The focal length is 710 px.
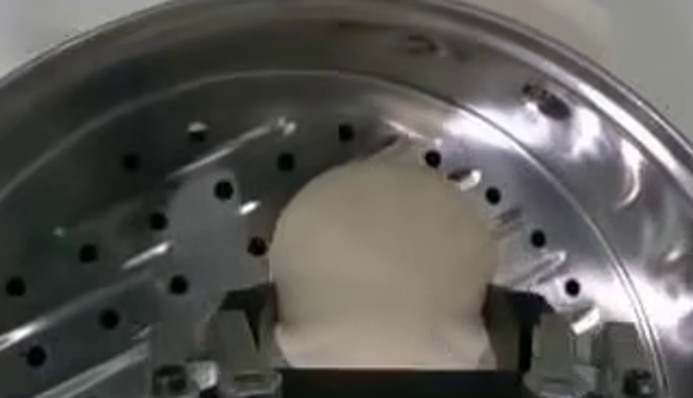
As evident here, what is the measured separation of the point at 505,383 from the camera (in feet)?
0.531

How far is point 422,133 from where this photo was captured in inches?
10.51

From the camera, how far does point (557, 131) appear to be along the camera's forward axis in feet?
0.848

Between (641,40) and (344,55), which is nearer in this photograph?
(344,55)

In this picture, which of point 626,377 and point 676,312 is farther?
point 676,312

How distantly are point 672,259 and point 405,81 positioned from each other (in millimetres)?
115

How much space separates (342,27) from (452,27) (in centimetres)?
3.9

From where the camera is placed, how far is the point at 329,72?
0.859 ft

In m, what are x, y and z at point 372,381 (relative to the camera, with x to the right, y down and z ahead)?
(0.006, 0.040, 0.162)

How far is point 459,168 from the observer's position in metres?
0.269

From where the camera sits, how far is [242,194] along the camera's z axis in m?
0.267

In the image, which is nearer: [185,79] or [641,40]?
[185,79]

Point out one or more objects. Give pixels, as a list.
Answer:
- baozi (372, 264)

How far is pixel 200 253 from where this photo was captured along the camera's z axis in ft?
0.874

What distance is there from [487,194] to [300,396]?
0.138m

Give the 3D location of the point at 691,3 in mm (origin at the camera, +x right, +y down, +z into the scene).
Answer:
(237, -134, 475)

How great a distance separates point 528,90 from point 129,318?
167 millimetres

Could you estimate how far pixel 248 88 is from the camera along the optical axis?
261 mm
